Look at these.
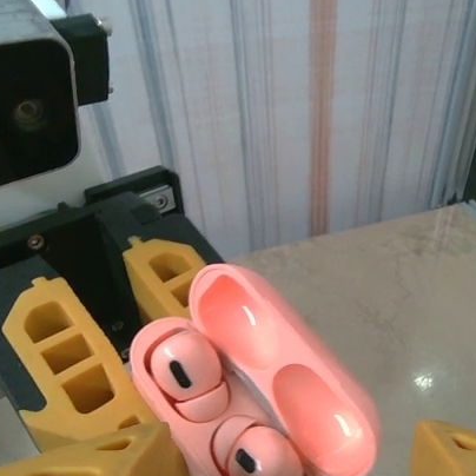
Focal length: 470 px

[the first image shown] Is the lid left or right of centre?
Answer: right
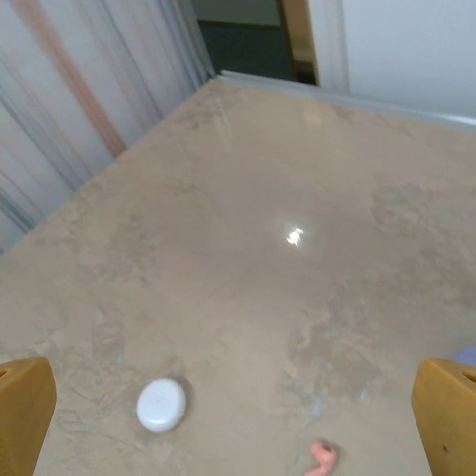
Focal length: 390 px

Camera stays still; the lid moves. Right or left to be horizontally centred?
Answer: right
